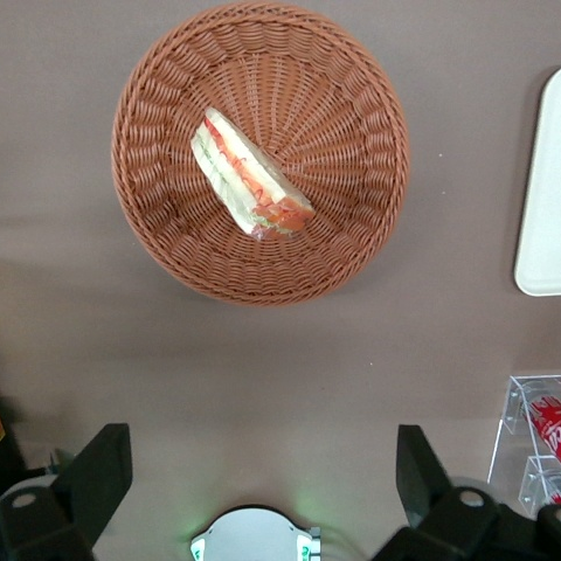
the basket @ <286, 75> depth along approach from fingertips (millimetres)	333
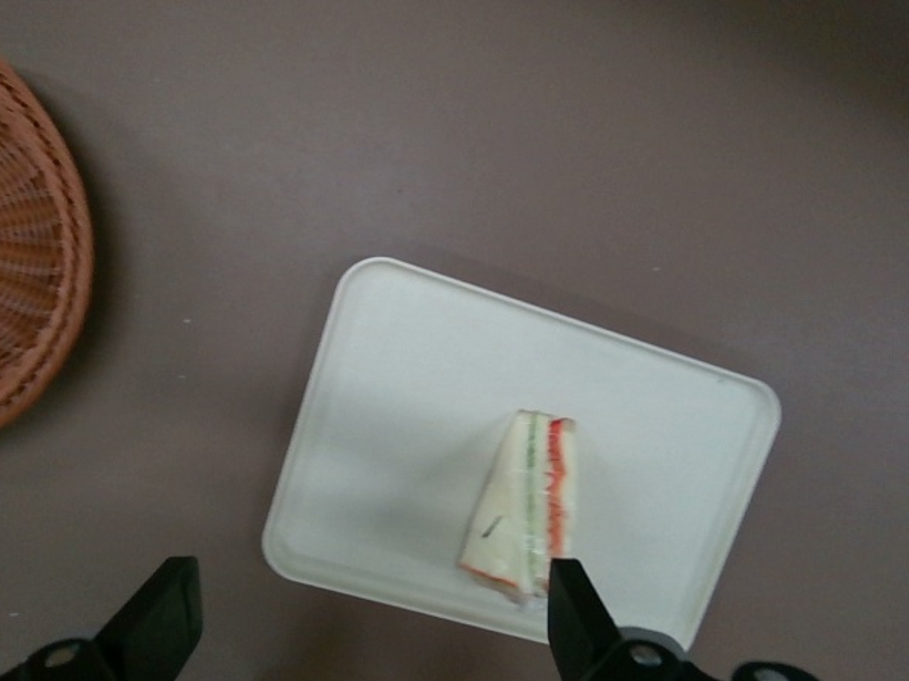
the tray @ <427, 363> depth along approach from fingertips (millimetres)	307
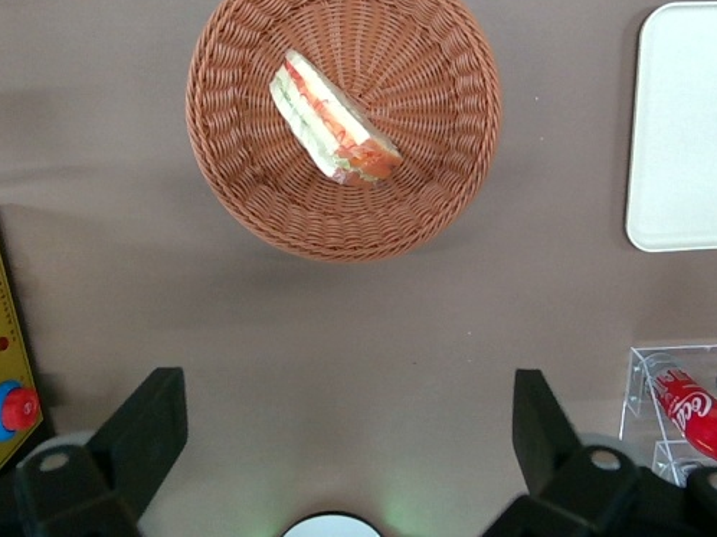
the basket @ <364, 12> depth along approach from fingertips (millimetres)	410
